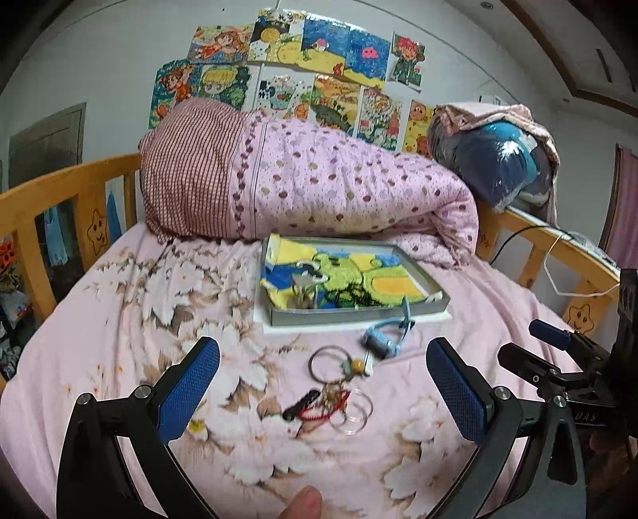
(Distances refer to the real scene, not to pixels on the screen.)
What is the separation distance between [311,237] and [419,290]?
0.279 m

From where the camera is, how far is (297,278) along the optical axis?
1.271ft

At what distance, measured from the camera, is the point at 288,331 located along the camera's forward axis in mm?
353

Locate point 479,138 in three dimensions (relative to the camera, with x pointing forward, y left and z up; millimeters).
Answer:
(570, -500, 412)

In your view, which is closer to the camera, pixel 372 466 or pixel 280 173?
pixel 372 466

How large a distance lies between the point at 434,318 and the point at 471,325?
0.079 m

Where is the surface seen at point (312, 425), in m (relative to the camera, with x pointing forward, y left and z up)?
(0.219, 0.008, -0.163)

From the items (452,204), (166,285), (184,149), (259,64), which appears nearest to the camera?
(166,285)

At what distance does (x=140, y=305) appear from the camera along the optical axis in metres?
0.295

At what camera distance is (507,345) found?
0.131 metres

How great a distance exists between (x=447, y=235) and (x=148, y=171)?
79.9cm

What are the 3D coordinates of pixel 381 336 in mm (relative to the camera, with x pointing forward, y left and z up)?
(320, -84, -92)

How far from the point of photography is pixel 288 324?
1.178 ft

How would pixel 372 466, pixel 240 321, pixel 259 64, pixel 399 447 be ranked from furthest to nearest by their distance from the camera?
pixel 259 64 > pixel 240 321 > pixel 399 447 > pixel 372 466

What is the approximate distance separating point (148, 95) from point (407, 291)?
1386mm

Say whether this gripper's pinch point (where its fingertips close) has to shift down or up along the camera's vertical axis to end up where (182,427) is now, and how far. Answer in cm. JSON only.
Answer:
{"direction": "down", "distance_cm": 2.2}

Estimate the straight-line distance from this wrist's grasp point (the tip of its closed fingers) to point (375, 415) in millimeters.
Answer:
185

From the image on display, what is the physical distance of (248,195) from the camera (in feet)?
1.626

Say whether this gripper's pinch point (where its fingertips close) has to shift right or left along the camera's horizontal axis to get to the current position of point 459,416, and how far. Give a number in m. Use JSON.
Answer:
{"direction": "right", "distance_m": 0.052}

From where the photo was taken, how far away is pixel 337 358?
317mm

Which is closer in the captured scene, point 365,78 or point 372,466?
point 372,466

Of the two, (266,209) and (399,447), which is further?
(266,209)

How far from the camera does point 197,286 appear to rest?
39.8cm

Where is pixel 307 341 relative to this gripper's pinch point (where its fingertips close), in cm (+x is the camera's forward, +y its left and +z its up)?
(20.8, 1.8, -6.7)

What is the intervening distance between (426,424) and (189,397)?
0.270 meters

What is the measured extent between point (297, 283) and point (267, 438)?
0.758 ft

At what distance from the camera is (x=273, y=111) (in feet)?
3.268
